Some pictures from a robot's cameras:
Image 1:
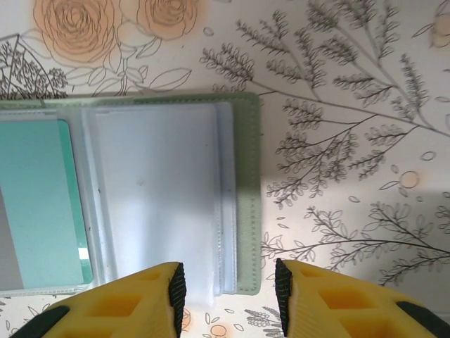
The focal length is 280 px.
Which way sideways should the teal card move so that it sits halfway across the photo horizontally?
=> right
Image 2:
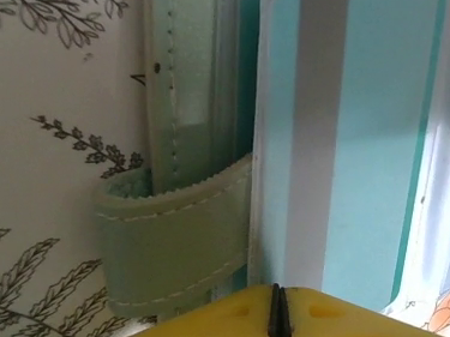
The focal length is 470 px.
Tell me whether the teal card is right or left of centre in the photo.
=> right
